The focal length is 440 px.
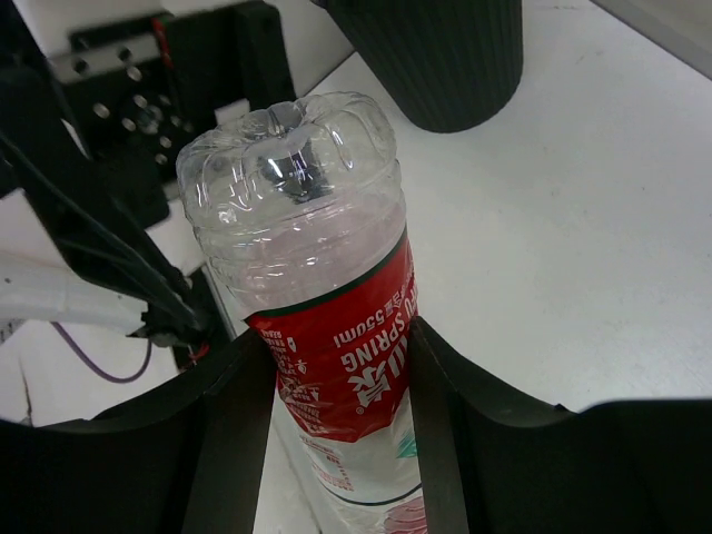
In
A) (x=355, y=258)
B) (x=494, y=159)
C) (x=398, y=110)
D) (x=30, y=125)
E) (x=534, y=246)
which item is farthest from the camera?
(x=398, y=110)

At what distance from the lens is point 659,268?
47.6 cm

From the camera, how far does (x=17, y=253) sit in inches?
30.80

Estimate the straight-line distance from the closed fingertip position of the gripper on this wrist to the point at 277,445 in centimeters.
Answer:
52.6

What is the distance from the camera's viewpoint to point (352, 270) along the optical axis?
0.107 metres

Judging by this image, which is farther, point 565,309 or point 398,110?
point 398,110

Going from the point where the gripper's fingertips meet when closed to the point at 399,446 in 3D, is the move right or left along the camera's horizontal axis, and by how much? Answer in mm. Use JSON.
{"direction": "right", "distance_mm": 19}

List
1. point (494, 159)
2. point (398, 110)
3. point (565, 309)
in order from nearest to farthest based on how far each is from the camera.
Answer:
1. point (565, 309)
2. point (494, 159)
3. point (398, 110)

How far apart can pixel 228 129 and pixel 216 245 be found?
0.032 m

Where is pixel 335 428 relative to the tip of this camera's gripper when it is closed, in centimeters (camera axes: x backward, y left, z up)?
(1.7, 0.2, -2.8)

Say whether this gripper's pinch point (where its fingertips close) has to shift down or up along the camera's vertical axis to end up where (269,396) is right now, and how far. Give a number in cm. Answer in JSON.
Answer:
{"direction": "down", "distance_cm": 1.8}

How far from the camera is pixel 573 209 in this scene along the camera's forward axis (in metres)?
0.531

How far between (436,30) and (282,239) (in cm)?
42.0

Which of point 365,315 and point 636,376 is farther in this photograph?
point 636,376

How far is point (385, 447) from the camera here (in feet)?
0.457

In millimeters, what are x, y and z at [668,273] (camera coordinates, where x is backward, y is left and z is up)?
(-471, -336, -3)

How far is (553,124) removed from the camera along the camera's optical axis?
0.569 meters

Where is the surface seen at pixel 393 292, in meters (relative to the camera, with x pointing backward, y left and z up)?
(-0.118, -0.009, -0.006)

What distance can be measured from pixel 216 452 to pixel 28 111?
163 millimetres

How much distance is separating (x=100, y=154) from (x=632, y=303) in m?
0.511

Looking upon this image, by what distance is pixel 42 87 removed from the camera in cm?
17.0

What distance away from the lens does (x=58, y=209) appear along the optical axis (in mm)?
202

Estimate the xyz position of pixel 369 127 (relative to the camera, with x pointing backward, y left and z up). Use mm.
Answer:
(-109, -3, 36)

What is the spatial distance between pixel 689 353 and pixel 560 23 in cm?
45.9

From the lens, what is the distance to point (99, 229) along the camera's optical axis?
19.1 cm

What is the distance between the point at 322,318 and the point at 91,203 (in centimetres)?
13.5
